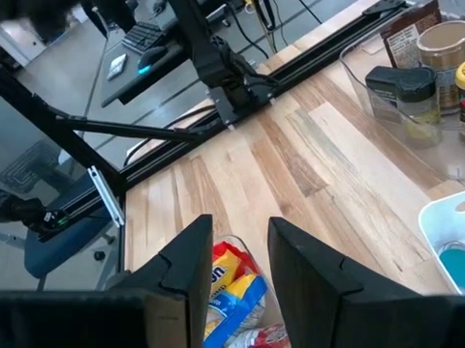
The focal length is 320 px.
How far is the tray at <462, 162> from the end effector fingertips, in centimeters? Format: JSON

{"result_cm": 42.6}

